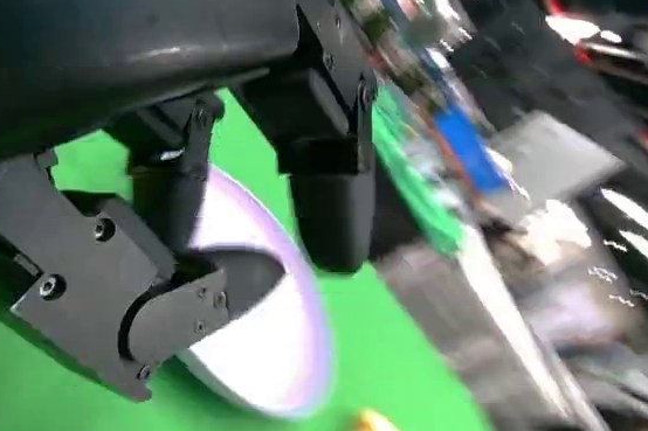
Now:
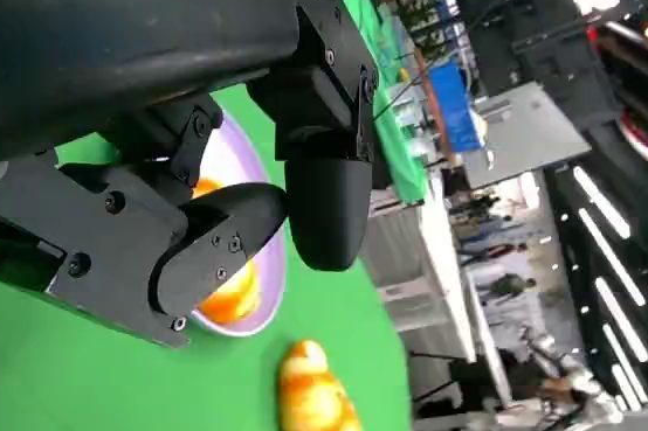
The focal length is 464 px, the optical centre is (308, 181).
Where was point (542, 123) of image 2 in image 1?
[564, 148]
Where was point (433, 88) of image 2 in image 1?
[445, 137]
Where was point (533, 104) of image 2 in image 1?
[549, 133]
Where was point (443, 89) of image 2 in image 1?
[455, 137]
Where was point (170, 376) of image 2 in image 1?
out of view
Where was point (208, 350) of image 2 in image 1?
out of view
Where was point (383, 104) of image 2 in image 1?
[399, 160]
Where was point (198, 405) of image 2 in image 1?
out of view
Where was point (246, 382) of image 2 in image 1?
out of view
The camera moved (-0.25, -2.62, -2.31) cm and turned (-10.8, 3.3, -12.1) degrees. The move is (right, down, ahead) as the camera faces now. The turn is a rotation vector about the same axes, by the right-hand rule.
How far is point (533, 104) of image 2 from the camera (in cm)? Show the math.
Match in image 1: (549, 133)
Lens distortion: small
Without the rotation = (549, 133) rotated by (10.8, -3.3, 12.1) degrees = (536, 95)
Disparity in y = 95 - 104 = -9 px, too small to triangulate
Depth: about 159.2 cm
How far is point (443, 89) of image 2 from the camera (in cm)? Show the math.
Match in image 1: (455, 137)
Lens distortion: small
Without the rotation = (455, 137) rotated by (10.8, -3.3, 12.1) degrees = (445, 78)
Disparity in y = 78 - 89 = -11 px
Pixels from centre = 78 - 181 = -103 px
Depth = (focal length * move down - pixels from centre * move ahead) / disparity = (464 * (-2.62) - (-103) * (-2.31)) / (-11) = (-1215.68 - 237.93) / (-11) = -1453.61 / (-11) = 132.1 cm
